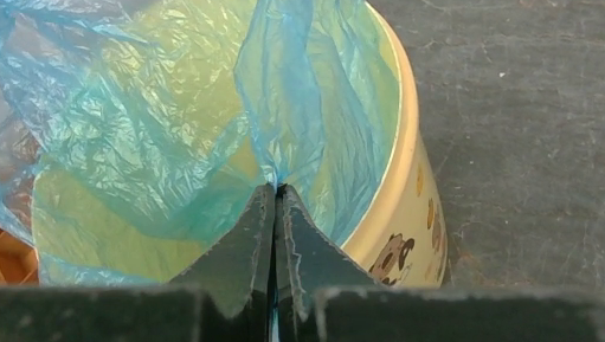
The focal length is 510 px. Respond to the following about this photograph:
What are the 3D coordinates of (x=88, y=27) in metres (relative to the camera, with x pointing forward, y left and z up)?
(0.263, 0.114, 0.076)

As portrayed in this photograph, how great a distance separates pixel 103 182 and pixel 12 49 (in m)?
0.091

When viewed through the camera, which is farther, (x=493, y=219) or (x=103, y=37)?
(x=493, y=219)

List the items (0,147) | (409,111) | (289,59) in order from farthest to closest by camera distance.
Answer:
1. (0,147)
2. (409,111)
3. (289,59)

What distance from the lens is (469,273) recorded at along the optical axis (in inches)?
17.06

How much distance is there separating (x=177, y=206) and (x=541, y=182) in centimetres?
31.9

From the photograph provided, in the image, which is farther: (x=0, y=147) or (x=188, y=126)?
(x=0, y=147)

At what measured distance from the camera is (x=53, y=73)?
0.272 metres

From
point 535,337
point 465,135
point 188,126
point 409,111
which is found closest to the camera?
point 535,337

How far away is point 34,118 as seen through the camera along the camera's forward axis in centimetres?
27.7

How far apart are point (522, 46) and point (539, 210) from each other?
0.551 ft

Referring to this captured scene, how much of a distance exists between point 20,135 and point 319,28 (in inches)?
7.77

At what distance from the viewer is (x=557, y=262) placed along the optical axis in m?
0.413

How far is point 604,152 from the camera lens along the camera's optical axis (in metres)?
0.433

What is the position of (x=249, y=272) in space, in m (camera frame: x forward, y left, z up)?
(0.085, 0.009, -0.016)

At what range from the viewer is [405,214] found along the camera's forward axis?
24.7 centimetres

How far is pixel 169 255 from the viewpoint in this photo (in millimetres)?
276

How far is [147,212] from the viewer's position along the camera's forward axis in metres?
0.274

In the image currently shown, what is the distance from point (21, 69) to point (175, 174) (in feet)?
0.352

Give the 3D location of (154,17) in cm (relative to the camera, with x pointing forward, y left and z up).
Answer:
(26.1, 7.8, 8.1)

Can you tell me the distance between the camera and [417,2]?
570mm

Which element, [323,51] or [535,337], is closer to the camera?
[535,337]

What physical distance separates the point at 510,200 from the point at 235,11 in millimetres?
304
